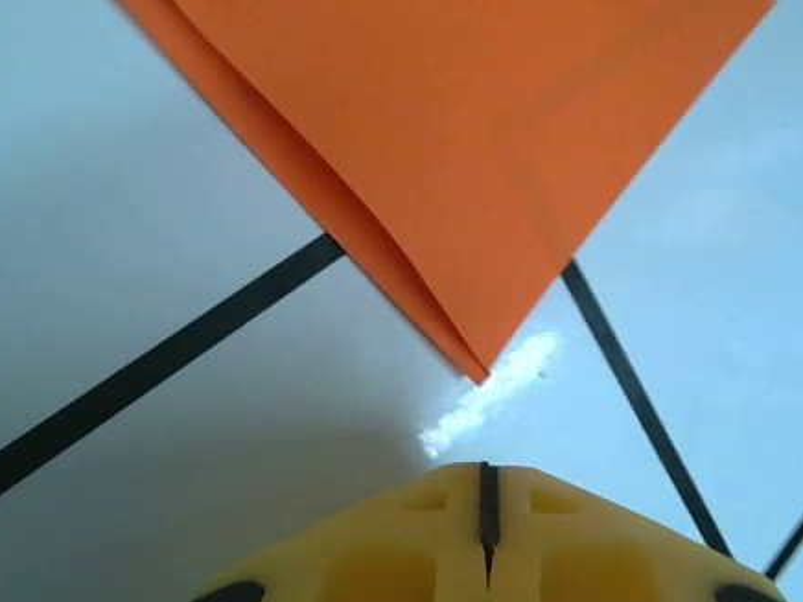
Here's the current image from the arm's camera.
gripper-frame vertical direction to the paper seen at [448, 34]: up
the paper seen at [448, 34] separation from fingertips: 2.6in
